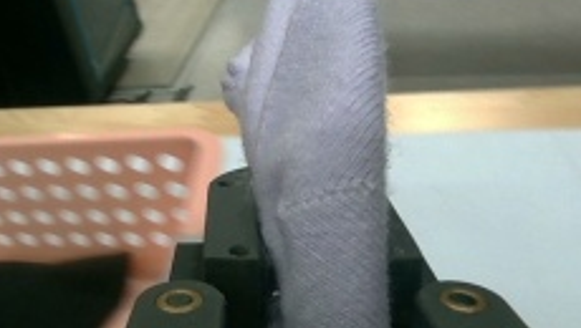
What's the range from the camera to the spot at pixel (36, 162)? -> Roughly 9.8 in.
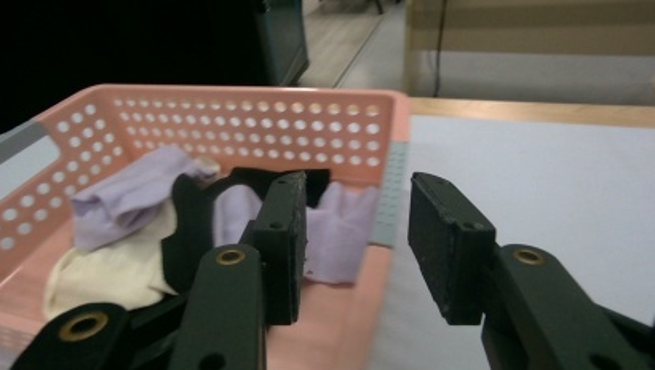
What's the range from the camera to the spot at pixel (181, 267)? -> Roughly 8.8 in.
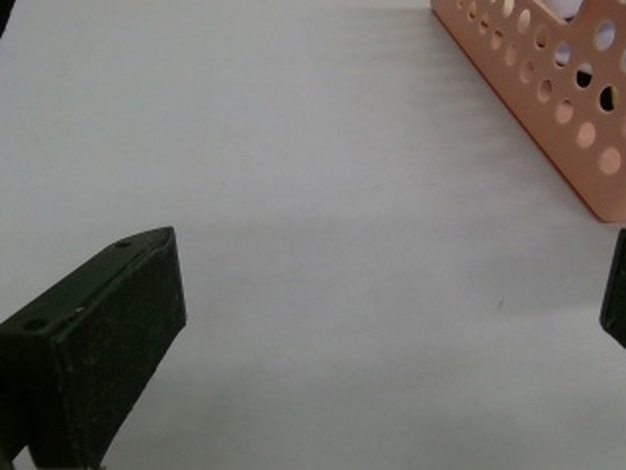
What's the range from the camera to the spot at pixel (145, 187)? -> Roughly 6.9 in.
